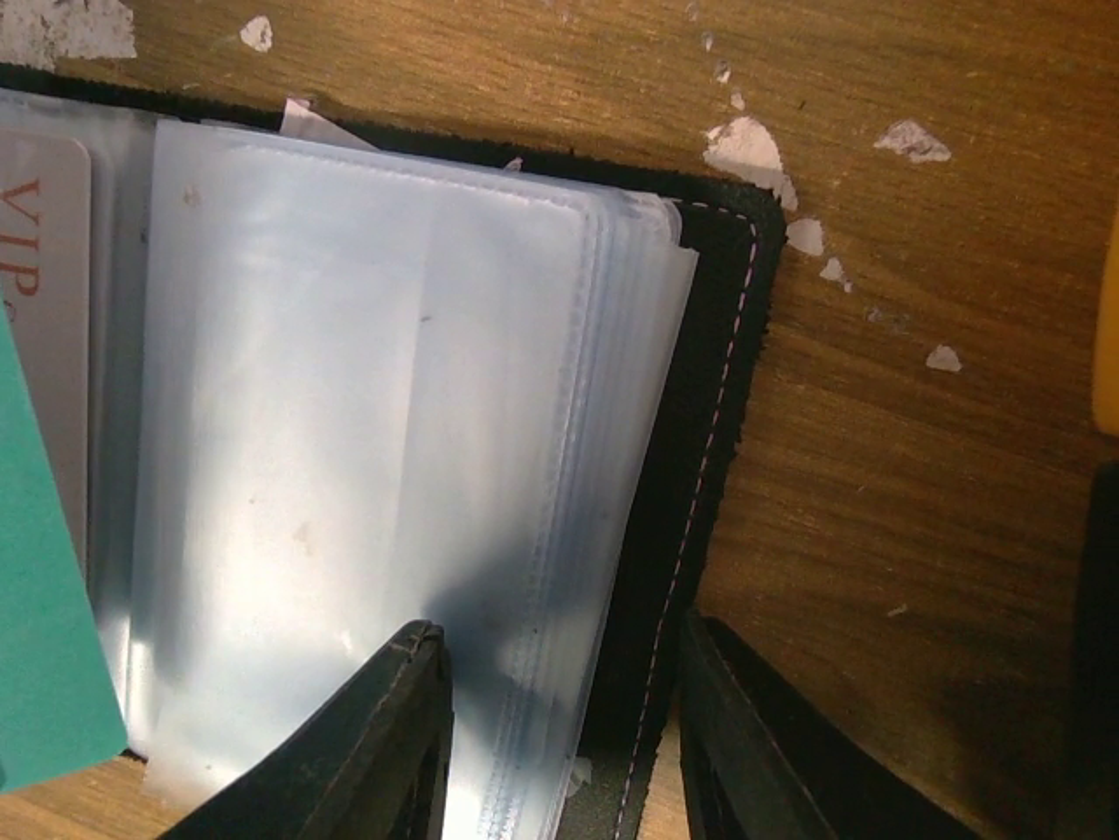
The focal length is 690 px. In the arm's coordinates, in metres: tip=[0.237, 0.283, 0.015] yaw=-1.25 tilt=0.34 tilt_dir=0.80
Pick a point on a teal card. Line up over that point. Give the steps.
Teal card: at (60, 713)
Spot straight below the gripper: (565, 658)
Gap right in the picture: about -0.061 m
Gap up in the picture: about -0.001 m
Picture right, in the arm's axes = (cos(yaw), sin(yaw)) = (cos(-1.25), sin(-1.25)) = (0.315, -0.949)
Picture up, in the arm's axes = (-sin(yaw), cos(yaw)) = (0.949, 0.315)
Move = gap right * picture right + gap up * picture up = -0.061 * (0.315, -0.949) + (-0.001) * (0.949, 0.315) = (-0.020, 0.058) m
Goal = tip + move = (0.237, 0.283) + (-0.020, 0.058) = (0.217, 0.341) m
Length of the move = sqrt((-0.020)^2 + 0.058^2) = 0.061 m
Lined up before moving (within 0.02 m)? 0.061 >= 0.02, so no
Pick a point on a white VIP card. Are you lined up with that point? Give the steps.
White VIP card: at (44, 170)
Spot straight below the gripper: (565, 658)
Gap right in the picture: about -0.069 m
Gap up in the picture: about 0.067 m
Picture right, in the arm's axes = (cos(yaw), sin(yaw)) = (cos(-1.25), sin(-1.25)) = (0.315, -0.949)
Picture up, in the arm's axes = (-sin(yaw), cos(yaw)) = (0.949, 0.315)
Move = gap right * picture right + gap up * picture up = -0.069 * (0.315, -0.949) + 0.067 * (0.949, 0.315) = (0.042, 0.087) m
Goal = tip + move = (0.237, 0.283) + (0.042, 0.087) = (0.279, 0.370) m
Length of the move = sqrt(0.042^2 + 0.087^2) = 0.097 m
Lined up (within 0.02 m)? 0.097 >= 0.02, so no
